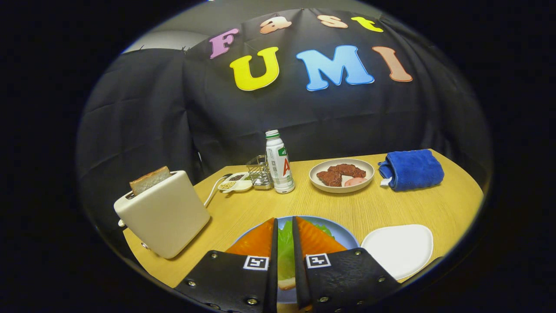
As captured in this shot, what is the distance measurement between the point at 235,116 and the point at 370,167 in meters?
0.76

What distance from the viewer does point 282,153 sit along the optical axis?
38.3 centimetres

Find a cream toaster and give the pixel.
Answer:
(165, 212)

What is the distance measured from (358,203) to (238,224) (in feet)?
0.94

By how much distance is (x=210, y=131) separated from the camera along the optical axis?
0.87m

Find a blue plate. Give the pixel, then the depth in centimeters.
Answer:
(343, 237), 17.9 centimeters

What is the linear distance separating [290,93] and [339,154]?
0.44 metres

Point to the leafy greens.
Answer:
(285,248)

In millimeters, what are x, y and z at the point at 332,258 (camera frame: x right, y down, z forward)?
(30, 65, 61)

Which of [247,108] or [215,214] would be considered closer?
[215,214]

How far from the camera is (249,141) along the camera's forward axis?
81.2cm

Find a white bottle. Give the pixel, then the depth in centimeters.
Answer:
(279, 163), 38.7 centimeters

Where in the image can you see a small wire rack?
(259, 173)

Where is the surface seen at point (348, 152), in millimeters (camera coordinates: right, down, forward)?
(336, -54, 671)

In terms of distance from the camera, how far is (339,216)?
26.5cm

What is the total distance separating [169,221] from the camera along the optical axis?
0.613ft

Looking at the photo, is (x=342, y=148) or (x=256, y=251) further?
(x=342, y=148)

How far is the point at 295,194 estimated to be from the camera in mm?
399

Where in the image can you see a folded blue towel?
(412,169)

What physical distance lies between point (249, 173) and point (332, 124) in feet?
1.54

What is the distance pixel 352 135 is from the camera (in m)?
0.63

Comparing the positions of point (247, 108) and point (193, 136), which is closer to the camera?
point (247, 108)

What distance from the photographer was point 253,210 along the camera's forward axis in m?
0.35
